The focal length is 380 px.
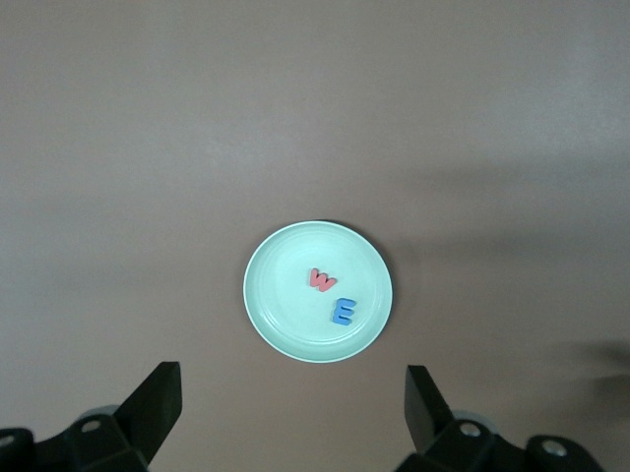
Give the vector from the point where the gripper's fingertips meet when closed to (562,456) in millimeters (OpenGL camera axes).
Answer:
(70, 10, 72)

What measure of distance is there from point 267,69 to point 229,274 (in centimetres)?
28.2

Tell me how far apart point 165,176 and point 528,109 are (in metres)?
0.477

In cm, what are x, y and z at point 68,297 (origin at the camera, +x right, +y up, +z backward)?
(-38.4, -8.8, -58.1)

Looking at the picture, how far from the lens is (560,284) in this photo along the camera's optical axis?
0.500 metres

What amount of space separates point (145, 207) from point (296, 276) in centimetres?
23.7

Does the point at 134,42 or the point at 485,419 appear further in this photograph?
the point at 485,419

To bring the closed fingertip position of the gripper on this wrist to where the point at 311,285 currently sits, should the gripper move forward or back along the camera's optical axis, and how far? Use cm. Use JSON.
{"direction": "forward", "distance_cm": 36.2}

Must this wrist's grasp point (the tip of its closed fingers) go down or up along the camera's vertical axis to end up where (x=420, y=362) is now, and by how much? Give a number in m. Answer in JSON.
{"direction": "down", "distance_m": 0.112}

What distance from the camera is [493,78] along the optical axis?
459 mm

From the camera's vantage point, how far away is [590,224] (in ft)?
1.577

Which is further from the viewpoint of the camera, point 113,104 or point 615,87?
point 113,104

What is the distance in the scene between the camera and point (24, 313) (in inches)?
23.43

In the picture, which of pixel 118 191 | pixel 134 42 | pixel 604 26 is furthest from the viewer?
pixel 118 191

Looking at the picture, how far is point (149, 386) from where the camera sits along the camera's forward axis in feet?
0.416

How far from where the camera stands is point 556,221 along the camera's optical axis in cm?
48.4

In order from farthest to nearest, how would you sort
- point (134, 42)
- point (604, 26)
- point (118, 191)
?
point (118, 191)
point (134, 42)
point (604, 26)

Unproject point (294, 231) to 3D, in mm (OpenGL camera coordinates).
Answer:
(-31, 11, -509)

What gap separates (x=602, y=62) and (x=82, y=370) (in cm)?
84.0

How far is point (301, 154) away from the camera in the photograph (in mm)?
502

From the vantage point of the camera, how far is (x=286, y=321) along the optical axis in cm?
54.5

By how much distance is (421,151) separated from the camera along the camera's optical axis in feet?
1.591

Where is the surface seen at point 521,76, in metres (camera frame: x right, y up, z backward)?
(0.245, 0.198, -0.455)

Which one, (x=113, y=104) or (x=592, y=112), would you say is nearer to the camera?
(x=592, y=112)

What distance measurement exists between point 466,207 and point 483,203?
23mm

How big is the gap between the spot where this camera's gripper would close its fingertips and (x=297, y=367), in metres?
0.420

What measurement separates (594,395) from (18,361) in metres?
0.875
